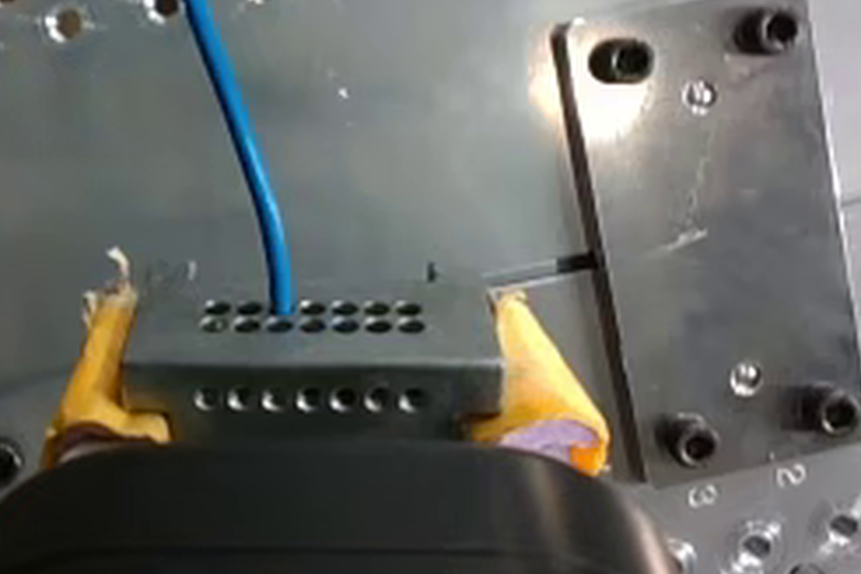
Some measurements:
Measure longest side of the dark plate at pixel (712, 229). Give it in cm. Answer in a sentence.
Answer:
The length of the dark plate at pixel (712, 229) is about 9.9 centimetres.
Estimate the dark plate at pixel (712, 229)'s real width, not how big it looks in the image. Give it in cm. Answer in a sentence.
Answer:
The real-world width of the dark plate at pixel (712, 229) is close to 5.1 centimetres.
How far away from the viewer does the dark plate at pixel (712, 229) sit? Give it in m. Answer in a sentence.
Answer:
The dark plate at pixel (712, 229) appears at a camera distance of 0.219 metres.
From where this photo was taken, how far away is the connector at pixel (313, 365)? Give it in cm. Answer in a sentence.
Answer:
Seen from the camera, the connector at pixel (313, 365) lies at a depth of 10.9 centimetres.
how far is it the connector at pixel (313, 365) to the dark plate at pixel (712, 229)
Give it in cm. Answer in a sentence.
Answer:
As the crow flies, the connector at pixel (313, 365) to the dark plate at pixel (712, 229) is 13.9 centimetres.
